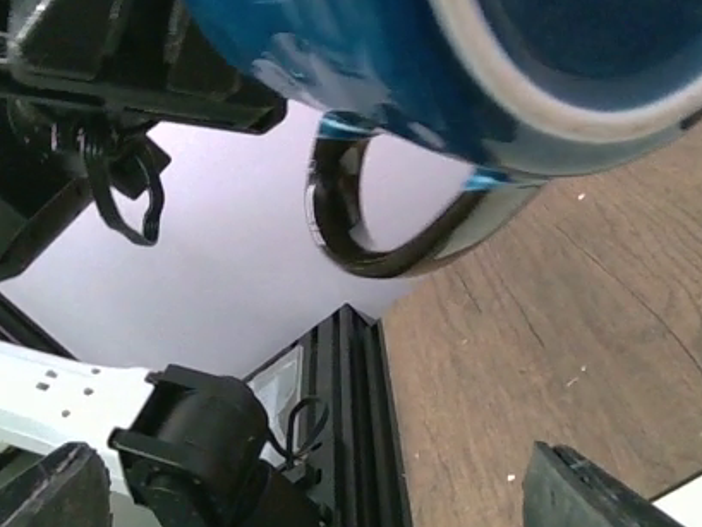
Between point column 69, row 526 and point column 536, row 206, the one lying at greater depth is point column 536, row 206.
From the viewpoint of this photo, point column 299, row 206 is 679 mm away.
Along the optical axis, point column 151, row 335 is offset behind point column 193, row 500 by 362 mm.
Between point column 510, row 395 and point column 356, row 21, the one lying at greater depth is point column 510, row 395.
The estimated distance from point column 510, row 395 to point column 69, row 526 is 387 mm.
